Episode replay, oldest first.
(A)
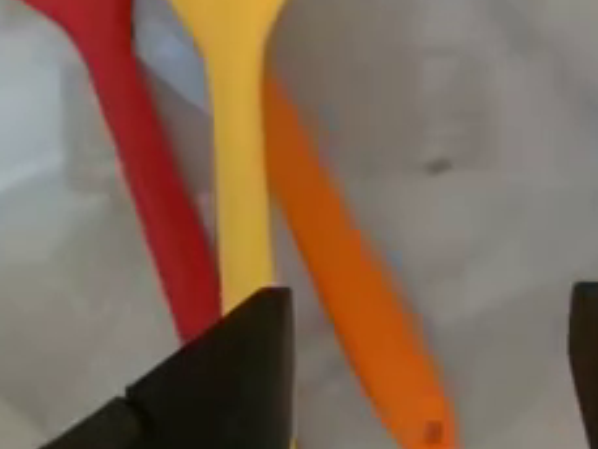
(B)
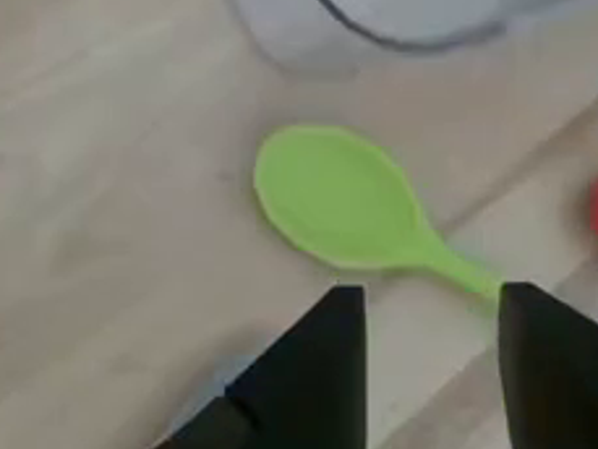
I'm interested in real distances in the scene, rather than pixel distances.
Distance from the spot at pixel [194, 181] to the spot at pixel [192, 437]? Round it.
9 in
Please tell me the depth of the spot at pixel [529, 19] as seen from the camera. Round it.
13 in
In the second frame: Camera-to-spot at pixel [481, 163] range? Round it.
12 in
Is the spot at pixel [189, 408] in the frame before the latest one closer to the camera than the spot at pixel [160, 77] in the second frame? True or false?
true
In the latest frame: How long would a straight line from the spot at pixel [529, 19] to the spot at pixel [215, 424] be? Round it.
11 in
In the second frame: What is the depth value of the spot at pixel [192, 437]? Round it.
3 in
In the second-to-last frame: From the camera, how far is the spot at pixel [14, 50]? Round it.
7 in
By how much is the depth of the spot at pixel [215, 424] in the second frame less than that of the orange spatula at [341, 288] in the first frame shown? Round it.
5 in
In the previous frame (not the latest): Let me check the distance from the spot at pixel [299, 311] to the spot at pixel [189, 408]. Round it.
5 in
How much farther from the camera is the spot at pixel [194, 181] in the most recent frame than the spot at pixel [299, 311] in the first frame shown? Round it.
3 in
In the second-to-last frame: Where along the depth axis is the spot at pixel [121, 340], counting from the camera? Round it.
8 in
